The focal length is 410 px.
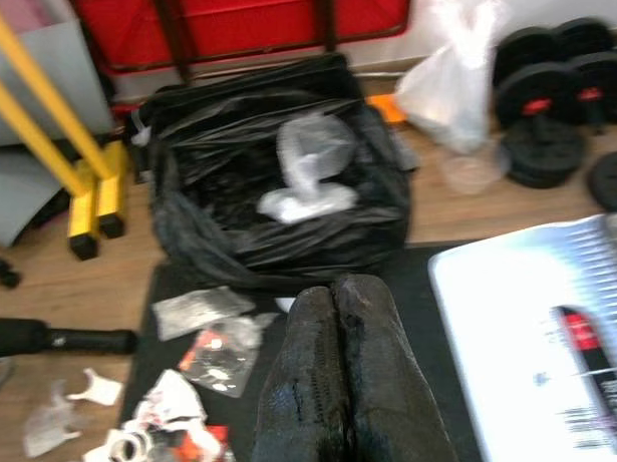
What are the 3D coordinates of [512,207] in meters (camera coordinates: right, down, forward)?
(0.512, -0.058, 1.020)

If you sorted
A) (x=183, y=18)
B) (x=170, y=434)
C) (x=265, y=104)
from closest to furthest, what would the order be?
(x=170, y=434)
(x=265, y=104)
(x=183, y=18)

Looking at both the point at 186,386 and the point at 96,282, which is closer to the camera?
the point at 186,386

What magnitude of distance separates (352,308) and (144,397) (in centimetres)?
89.9

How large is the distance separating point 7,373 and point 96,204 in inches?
17.56

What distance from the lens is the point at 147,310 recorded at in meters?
0.956

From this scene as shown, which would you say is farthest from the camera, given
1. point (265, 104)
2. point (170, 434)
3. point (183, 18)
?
point (183, 18)

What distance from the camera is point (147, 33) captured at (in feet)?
3.520

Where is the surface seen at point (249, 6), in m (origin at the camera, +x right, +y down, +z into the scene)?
(-0.151, -0.574, 1.038)

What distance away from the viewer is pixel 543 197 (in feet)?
3.381

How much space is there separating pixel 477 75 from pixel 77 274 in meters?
1.131

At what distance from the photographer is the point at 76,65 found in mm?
959

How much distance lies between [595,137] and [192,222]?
110.9 cm

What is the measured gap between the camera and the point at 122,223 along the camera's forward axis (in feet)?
3.552

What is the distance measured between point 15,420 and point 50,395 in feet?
0.243

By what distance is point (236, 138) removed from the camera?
0.841 m

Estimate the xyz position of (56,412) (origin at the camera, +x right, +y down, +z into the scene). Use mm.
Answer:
(-516, 372, 838)

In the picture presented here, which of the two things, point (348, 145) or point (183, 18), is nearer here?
point (348, 145)

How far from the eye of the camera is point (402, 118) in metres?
1.185

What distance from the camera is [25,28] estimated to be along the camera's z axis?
102.4cm

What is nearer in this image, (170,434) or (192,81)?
(170,434)

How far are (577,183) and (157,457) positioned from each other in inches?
45.12

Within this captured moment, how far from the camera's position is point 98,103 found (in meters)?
1.013
